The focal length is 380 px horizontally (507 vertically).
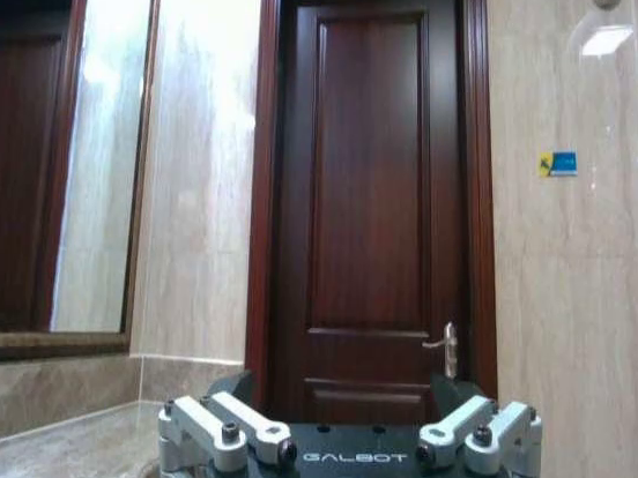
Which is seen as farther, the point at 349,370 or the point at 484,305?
the point at 349,370

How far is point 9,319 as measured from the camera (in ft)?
4.69

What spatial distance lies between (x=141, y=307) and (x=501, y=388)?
1.20 metres

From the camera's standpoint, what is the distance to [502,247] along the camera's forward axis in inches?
47.28

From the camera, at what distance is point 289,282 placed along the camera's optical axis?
1.35 m

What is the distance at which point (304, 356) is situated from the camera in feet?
4.28

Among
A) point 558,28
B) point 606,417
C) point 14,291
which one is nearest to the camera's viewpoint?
point 606,417

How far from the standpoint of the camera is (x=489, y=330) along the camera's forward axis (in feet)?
3.76

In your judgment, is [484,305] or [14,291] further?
[14,291]

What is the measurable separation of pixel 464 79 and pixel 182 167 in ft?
3.42

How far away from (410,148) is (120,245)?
1083 millimetres

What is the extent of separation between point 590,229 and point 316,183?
0.92 metres

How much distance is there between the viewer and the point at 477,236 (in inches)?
47.47

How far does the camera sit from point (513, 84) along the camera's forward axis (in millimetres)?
1294

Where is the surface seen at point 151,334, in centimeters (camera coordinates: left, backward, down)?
(57.2, -128.2, 24.6)

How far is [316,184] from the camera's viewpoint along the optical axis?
4.607 ft

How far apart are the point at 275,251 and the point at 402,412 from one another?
1.975 feet

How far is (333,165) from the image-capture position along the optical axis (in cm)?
141.0

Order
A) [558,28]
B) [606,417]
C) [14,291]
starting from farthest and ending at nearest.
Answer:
[14,291]
[558,28]
[606,417]

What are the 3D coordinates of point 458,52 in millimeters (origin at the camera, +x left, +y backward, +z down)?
(-519, -1401, -520)

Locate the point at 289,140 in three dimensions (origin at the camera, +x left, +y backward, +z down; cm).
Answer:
(11.1, -144.1, -28.1)

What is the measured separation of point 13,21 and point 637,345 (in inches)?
102.94

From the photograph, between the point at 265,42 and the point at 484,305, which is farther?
the point at 265,42
